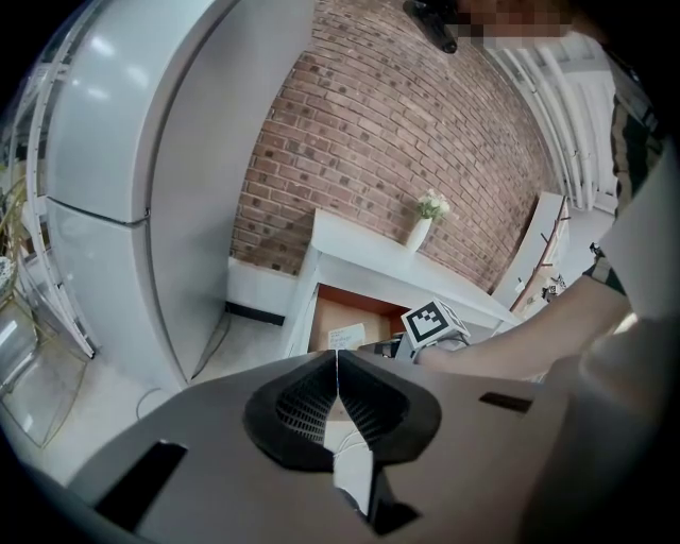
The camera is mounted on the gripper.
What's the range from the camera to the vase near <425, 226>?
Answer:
77.7 centimetres
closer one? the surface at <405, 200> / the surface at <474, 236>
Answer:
The surface at <405, 200>
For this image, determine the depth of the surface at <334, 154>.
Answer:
64.6 centimetres
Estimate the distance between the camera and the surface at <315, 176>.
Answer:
68.4 centimetres
